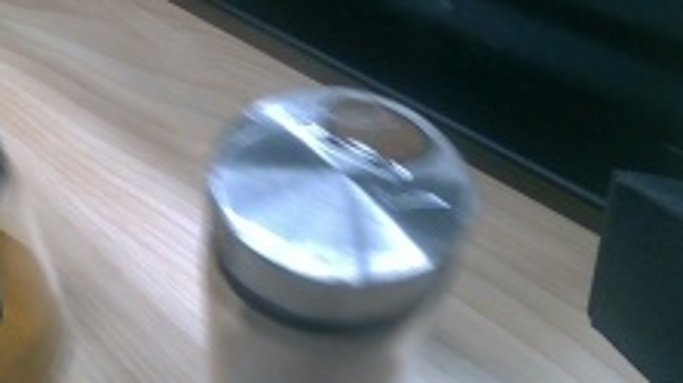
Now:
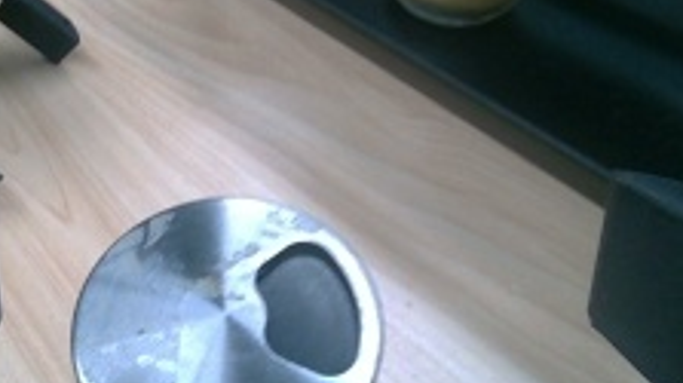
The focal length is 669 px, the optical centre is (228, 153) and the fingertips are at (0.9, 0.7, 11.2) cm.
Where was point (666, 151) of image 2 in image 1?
[381, 36]
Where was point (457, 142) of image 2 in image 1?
[215, 48]
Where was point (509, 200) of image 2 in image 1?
[255, 90]
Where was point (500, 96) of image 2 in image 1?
[248, 4]
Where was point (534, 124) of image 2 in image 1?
[275, 23]
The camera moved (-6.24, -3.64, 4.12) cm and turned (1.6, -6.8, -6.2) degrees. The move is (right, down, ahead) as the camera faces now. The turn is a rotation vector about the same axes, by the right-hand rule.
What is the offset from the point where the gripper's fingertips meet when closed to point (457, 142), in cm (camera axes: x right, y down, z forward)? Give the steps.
In image 1: (215, 48)
Lens distortion: small
Without the rotation = (215, 48) rotated by (-1.6, 6.8, 6.2) degrees = (305, 70)
Shift in x = 305 - 457 = -152 px
Pixels from centre = 305 - 228 = 77 px
Depth = (focal length * move right - pixels from centre * move ahead) / shift = (669 * (-6.24) - 77 * 4.12) / (-152) = (-4174.56 - 317.24) / (-152) = -4491.8 / (-152) = 29.6 cm
Right of the camera = (x - centre x) * depth / focal length = (457 - 228) * 29.6 / 669 = 10.1 cm
Down from the camera = (y - centre y) * depth / focal length = (142 - 153) * 29.6 / 669 = -0.5 cm
From the fingertips = (right, down, depth) - fingertips = (10.1, -0.5, 29.6) - (0.9, 0.7, 11.2) = (9.2, -1.2, 18.4) cm
Between the fingers? no
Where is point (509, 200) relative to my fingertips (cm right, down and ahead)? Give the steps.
In image 1: (255, 90)
Lens distortion: small
Without the rotation = (255, 90) rotated by (-1.6, 6.8, 6.2) degrees = (341, 116)
Shift in x = 341 - 509 = -168 px
Pixels from centre = 341 - 228 = 113 px
Depth = (focal length * move right - pixels from centre * move ahead) / shift = (669 * (-6.24) - 113 * 4.12) / (-168) = (-4174.56 - 465.56) / (-168) = -4640.12 / (-168) = 27.6 cm
Right of the camera = (x - centre x) * depth / focal length = (509 - 228) * 27.6 / 669 = 11.6 cm
Down from the camera = (y - centre y) * depth / focal length = (200 - 153) * 27.6 / 669 = 1.9 cm
From the fingertips = (right, down, depth) - fingertips = (11.6, 1.9, 27.6) - (0.9, 0.7, 11.2) = (10.7, 1.2, 16.4) cm
Between the fingers? no
